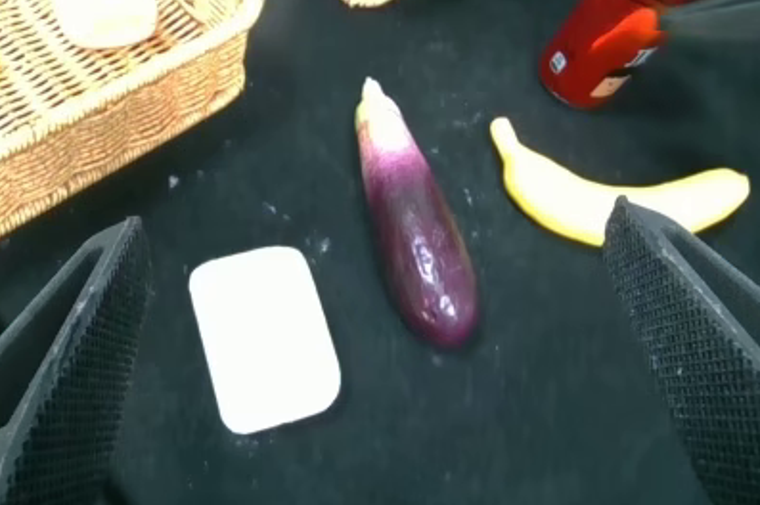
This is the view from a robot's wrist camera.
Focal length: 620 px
**Question:** If the banana at (565, 201) were pushed straight toward the soap bar at (102, 0), which way would it move from the camera's view, right or left?
**Answer:** Left

**Question:** Which of the banana at (565, 201) or the soap bar at (102, 0) has the larger y coordinate if y increases downward in the image?
**Answer:** The banana

**Question:** Assuming x increases rightward, does the soap bar at (102, 0) have a larger x-coordinate than the image's centre pixel?
**Answer:** No

**Question:** To drag the banana at (565, 201) away from the eggplant at (425, 261), should I pull it rightward in the picture?
**Answer:** Yes

**Question:** Trimming the image from the bottom edge upward, which of the banana at (565, 201) or the soap bar at (102, 0) stays visible longer?
**Answer:** The soap bar

